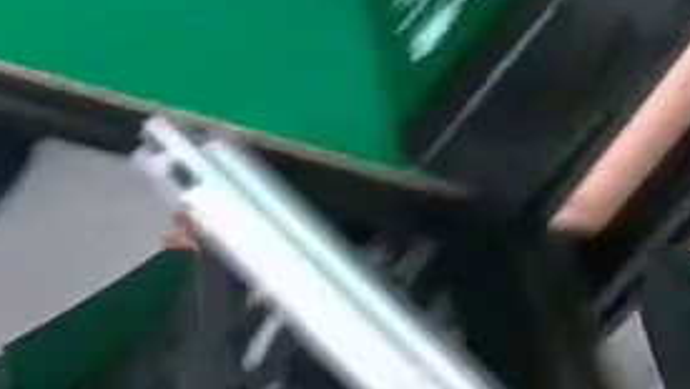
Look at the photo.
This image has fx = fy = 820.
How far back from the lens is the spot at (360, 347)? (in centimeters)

20.1 cm.

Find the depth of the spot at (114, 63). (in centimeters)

24.4 cm.

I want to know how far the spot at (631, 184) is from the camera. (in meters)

0.286 m.

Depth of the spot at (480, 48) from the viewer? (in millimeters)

141 mm.

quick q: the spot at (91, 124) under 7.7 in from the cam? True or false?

False.

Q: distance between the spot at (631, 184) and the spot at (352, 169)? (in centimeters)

10.0 cm.

